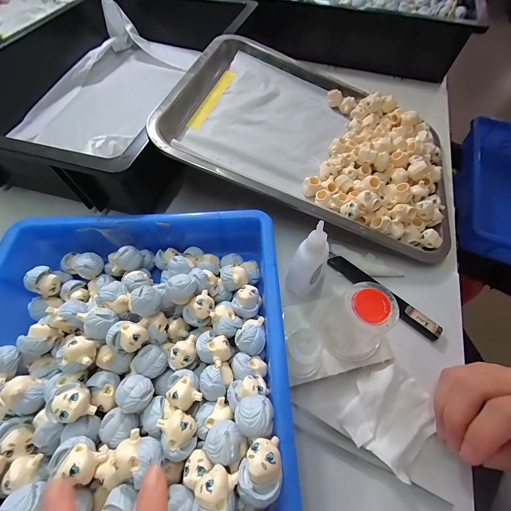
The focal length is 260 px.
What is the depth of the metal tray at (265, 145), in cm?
32.3
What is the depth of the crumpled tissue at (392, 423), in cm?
21.1
